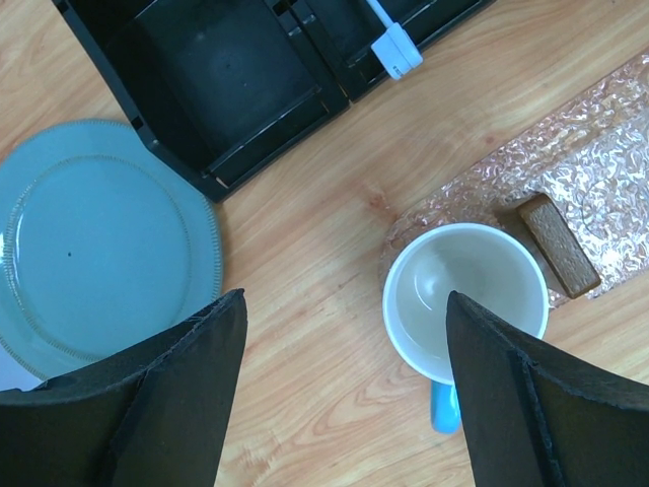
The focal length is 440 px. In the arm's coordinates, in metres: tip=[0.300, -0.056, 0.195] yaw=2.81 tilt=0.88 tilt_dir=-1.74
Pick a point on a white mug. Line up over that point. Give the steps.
White mug: pixel (465, 258)
Spot straight below the gripper: (391, 265)
Error right in the picture ≈ 0.050 m
Error up in the picture ≈ 0.009 m
Picture right, in the arm's axes = (cos(yaw), sin(yaw)) = (cos(2.81), sin(2.81)) = (-0.946, 0.326)
Picture up, in the arm's axes = (-sin(yaw), cos(yaw)) = (-0.326, -0.946)
Move = error right * picture right + error up * picture up = 0.050 * (-0.946, 0.326) + 0.009 * (-0.326, -0.946) = (-0.050, 0.008) m
Goal = tip + move = (0.300, -0.056) + (-0.050, 0.008) = (0.250, -0.048) m
Distance to move = sqrt((-0.050)^2 + 0.008^2) = 0.051 m
Already lined up (within 0.02 m)? 0.051 >= 0.02, so no
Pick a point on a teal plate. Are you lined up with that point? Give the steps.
Teal plate: pixel (98, 256)
Spot straight below the gripper: (391, 265)
Error right in the picture ≈ -0.242 m
Error up in the picture ≈ 0.002 m
Picture right, in the arm's axes = (cos(yaw), sin(yaw)) = (cos(2.81), sin(2.81)) = (-0.946, 0.326)
Picture up, in the arm's axes = (-sin(yaw), cos(yaw)) = (-0.326, -0.946)
Move = error right * picture right + error up * picture up = -0.242 * (-0.946, 0.326) + 0.002 * (-0.326, -0.946) = (0.228, -0.081) m
Goal = tip + move = (0.300, -0.056) + (0.228, -0.081) = (0.528, -0.137) m
Distance to move = sqrt(0.228^2 + (-0.081)^2) = 0.242 m
Lined up (within 0.02 m)? 0.242 >= 0.02, so no
